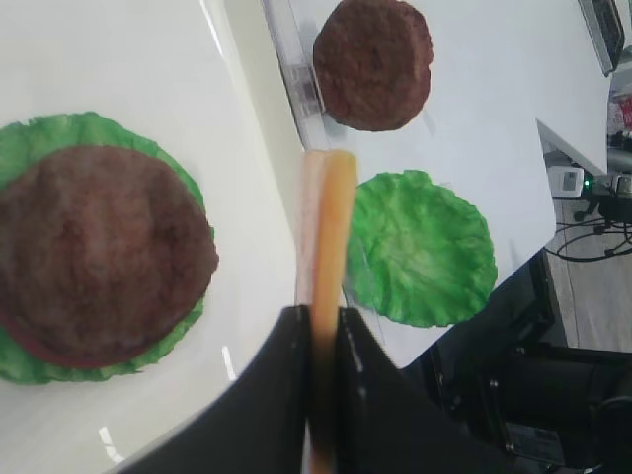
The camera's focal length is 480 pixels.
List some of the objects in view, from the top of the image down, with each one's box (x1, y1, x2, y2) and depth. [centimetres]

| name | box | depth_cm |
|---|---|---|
| brown burger patty | [313, 0, 434, 131] | 30.7 |
| white cutting board | [0, 0, 301, 474] | 27.3 |
| white cutting board | [288, 0, 555, 366] | 50.7 |
| green lettuce leaf | [0, 113, 203, 384] | 19.8 |
| brown burger patty | [0, 146, 218, 364] | 19.4 |
| green lettuce leaf | [347, 171, 498, 327] | 33.2 |

